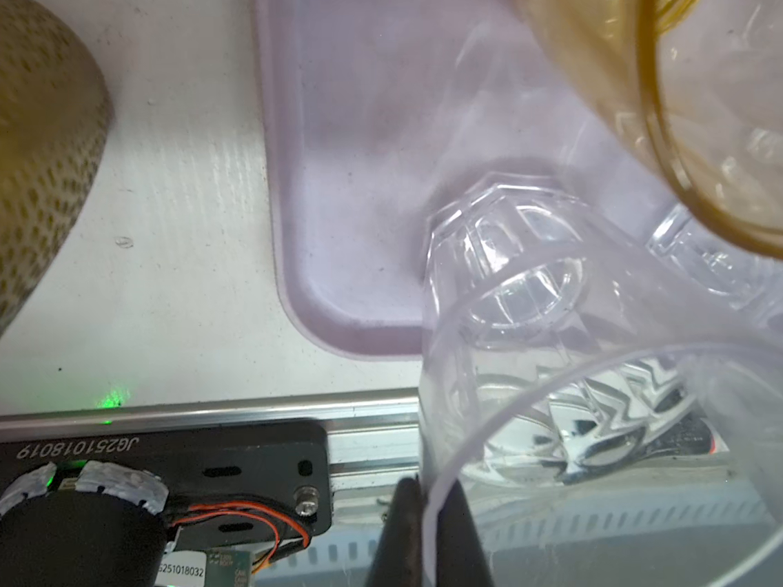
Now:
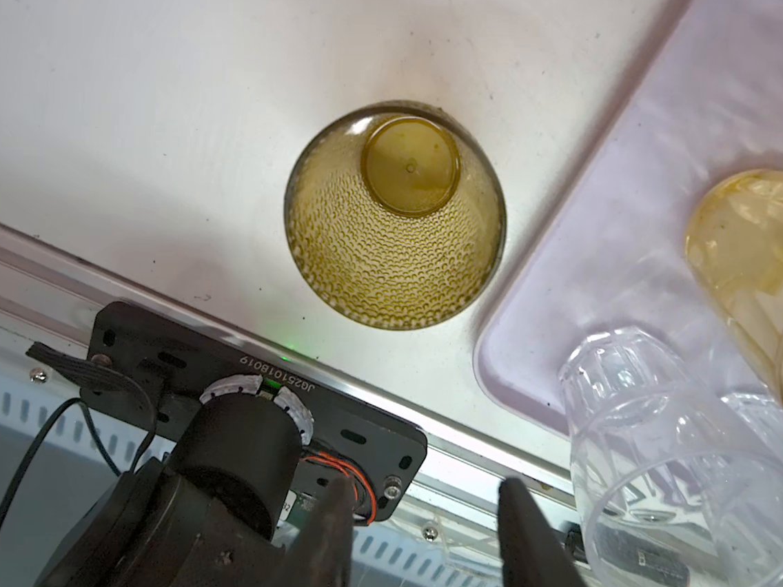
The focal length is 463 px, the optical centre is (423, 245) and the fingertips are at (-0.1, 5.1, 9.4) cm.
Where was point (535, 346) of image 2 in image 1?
[382, 259]
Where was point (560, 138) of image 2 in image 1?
out of view
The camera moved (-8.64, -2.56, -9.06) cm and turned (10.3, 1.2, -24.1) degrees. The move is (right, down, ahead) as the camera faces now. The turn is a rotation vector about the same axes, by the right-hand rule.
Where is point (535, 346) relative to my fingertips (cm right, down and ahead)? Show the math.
Same point in image 1: (382, 259)
Lens distortion: small
Corrected for the turn = (382, 259) rotated by (-10.3, -1.2, 24.1) degrees = (352, 321)
Disparity in x = 352 - 535 = -183 px
Pixels from centre = 352 - 423 = -71 px
Depth = (focal length * move right - pixels from centre * move ahead) / disparity = (463 * (-8.64) - (-71) * (-9.06)) / (-183) = (-4000.32 - 643.26) / (-183) = -4643.58 / (-183) = 25.4 cm
Right of the camera: about 6.1 cm
Down from the camera: about 5.2 cm
Offset = (right, down, depth) - fingertips = (6.1, 5.2, 25.4) - (-0.1, 5.1, 9.4) = (6.2, 0.1, 16.0) cm
If I closed now, would that point be between the fingertips? no
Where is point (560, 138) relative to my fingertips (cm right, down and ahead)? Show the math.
Same point in image 1: out of view, so can't triangulate
Depth: about 21.4 cm
Right of the camera: about 6.3 cm
Down from the camera: about -4.6 cm
Offset = (right, down, depth) - fingertips = (6.3, -4.6, 21.4) - (-0.1, 5.1, 9.4) = (6.4, -9.7, 12.0) cm
If I closed now, would that point be between the fingertips? no
